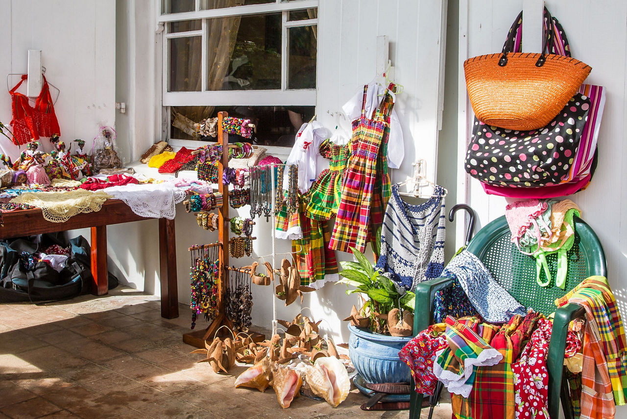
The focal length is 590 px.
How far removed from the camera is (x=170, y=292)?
4.51 meters

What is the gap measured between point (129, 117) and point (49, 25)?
97cm

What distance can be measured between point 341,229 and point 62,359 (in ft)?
6.29

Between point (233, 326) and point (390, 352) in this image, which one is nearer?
point (390, 352)

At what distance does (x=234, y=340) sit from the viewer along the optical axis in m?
3.78

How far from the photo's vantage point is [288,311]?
14.0ft

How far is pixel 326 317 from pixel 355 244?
2.53ft

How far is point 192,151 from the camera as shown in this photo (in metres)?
4.96

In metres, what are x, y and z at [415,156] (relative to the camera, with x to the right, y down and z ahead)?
(0.60, -0.31, 3.47)

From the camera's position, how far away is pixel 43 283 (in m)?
4.85

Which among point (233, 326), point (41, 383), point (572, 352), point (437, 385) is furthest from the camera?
point (233, 326)

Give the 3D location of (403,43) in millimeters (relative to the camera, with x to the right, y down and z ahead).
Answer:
(530, -978, 3482)

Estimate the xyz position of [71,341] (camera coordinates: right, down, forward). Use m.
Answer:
(-1.64, 0.90, 4.00)

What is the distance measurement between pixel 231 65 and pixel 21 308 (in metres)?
2.59

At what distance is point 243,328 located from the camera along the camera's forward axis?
3906 millimetres

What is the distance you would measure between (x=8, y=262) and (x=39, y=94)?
143cm

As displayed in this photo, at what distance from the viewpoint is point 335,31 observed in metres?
3.80

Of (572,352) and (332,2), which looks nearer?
(572,352)

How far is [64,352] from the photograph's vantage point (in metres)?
3.80

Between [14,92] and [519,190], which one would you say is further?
[14,92]

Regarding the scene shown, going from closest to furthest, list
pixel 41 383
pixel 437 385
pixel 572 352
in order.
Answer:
pixel 572 352 < pixel 437 385 < pixel 41 383

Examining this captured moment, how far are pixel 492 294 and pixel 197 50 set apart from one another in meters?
3.44

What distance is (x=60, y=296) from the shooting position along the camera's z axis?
194 inches
